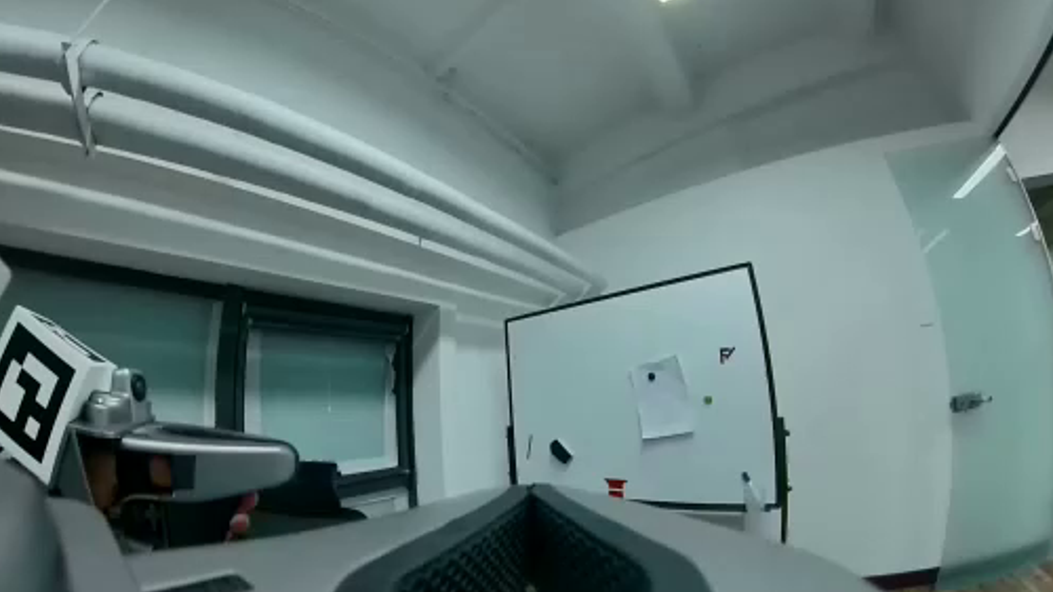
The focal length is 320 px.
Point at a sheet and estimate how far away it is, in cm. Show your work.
Pixel: (666, 397)
Edge pixels: (657, 361), (671, 436)
Span in the image = sqrt((671 - 657)**2 + (436 - 361)**2) = 76 px
True span ~ 30.5 cm
Distance from the camera = focal length * true span / span in the image = 320 * 30.5 / 76 = 128.4 cm
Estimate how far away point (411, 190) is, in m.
0.997
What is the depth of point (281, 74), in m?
1.009
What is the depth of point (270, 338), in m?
1.238
